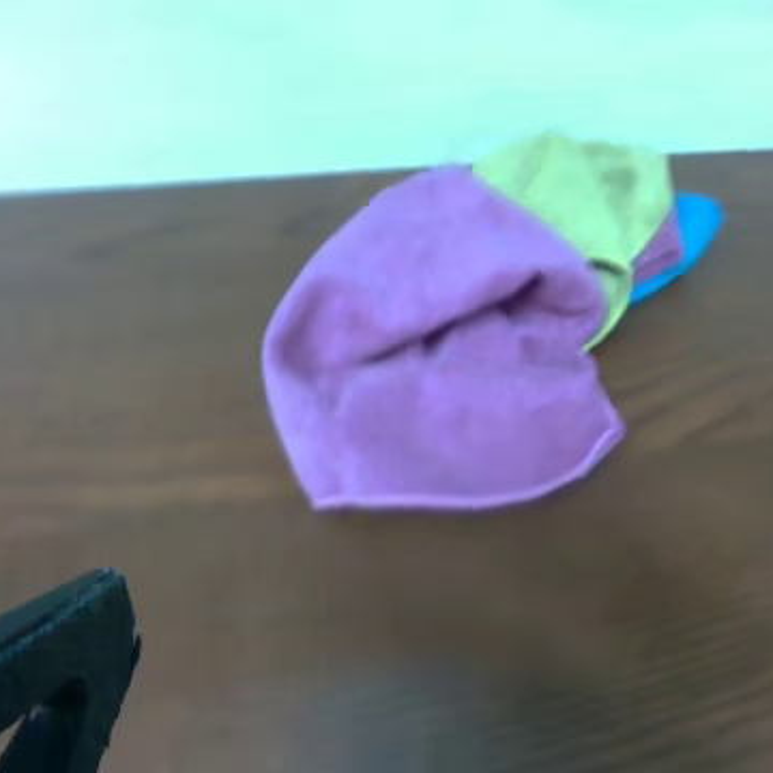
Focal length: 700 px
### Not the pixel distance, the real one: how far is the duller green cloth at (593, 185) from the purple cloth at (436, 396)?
approx. 0.182 m

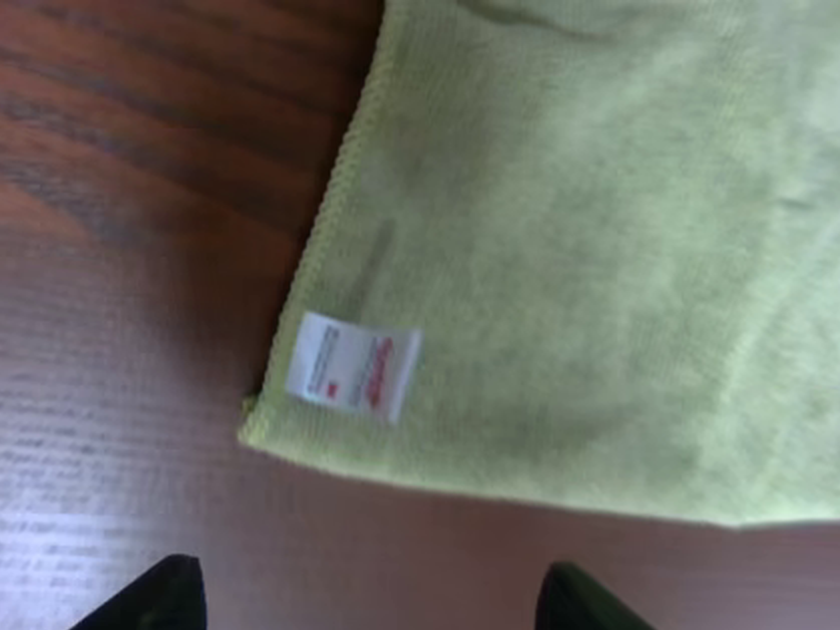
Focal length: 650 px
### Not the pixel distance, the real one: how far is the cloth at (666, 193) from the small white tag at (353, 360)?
approx. 0.103 m

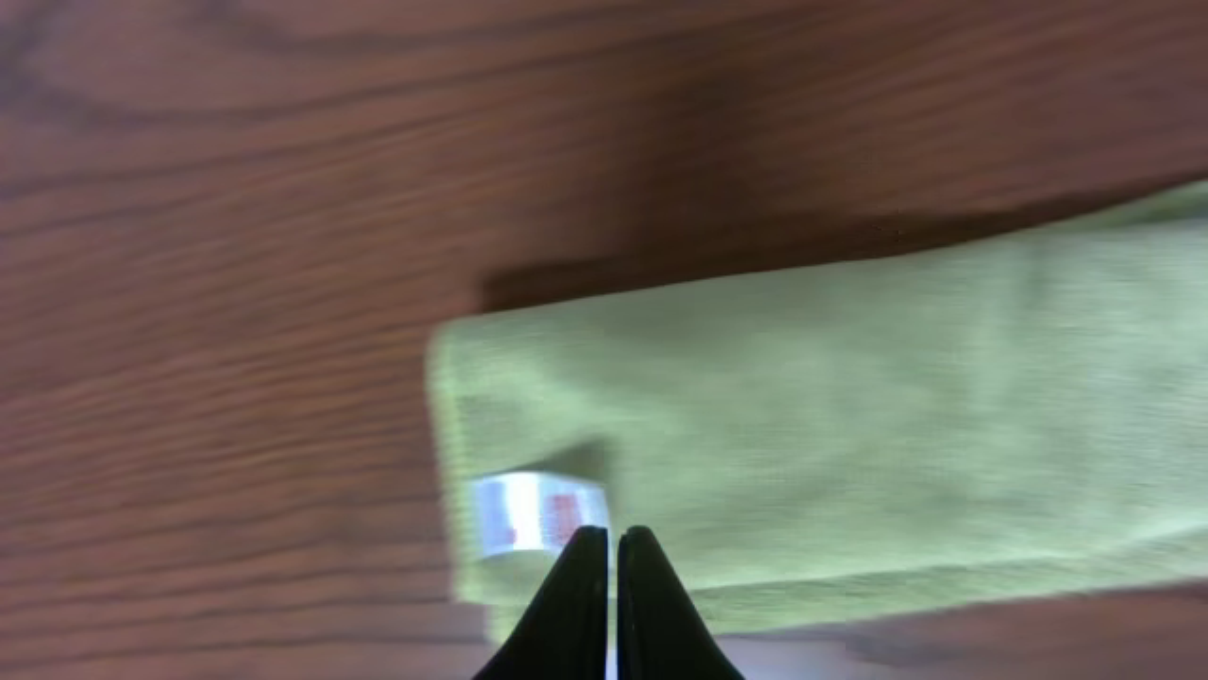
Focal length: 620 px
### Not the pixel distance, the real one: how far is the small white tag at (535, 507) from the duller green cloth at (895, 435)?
approx. 0.092 m

